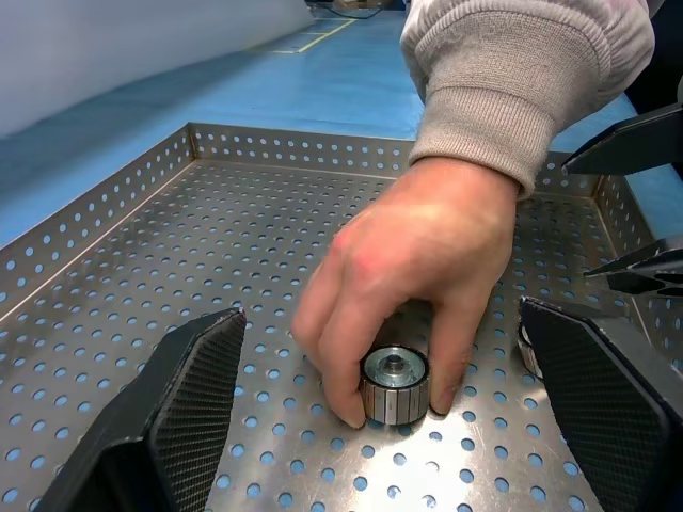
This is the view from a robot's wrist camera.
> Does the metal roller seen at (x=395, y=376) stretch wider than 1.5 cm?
Yes
